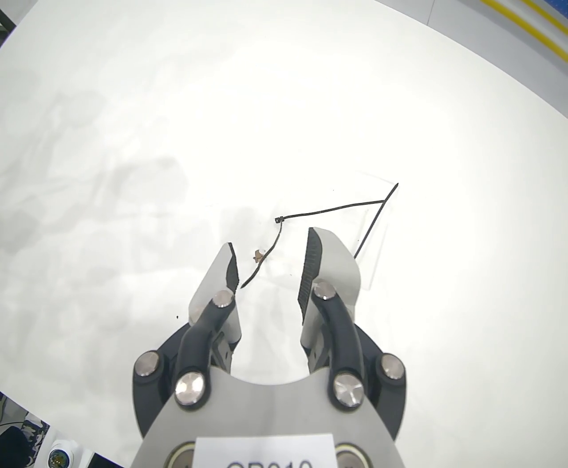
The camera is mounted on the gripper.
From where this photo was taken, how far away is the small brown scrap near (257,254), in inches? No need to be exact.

8

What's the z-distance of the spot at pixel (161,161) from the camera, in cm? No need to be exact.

22

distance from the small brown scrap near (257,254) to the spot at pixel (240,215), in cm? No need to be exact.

4

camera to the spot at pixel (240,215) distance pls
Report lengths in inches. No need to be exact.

9

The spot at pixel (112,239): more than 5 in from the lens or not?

yes

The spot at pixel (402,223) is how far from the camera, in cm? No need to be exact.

22

